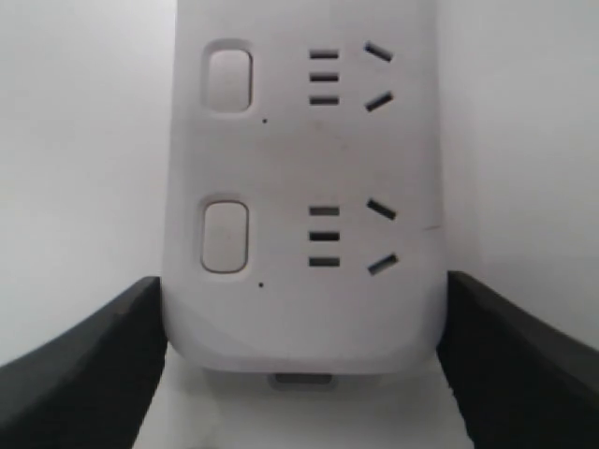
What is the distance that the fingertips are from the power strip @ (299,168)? 0.041 m
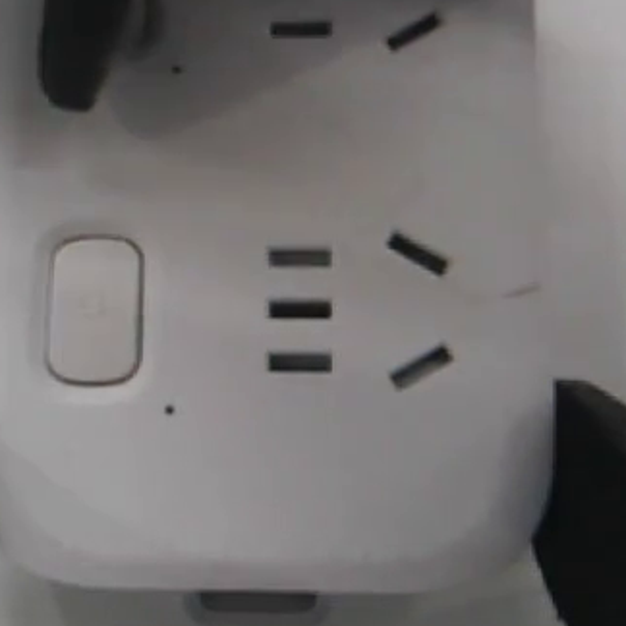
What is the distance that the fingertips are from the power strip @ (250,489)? 0.013 m
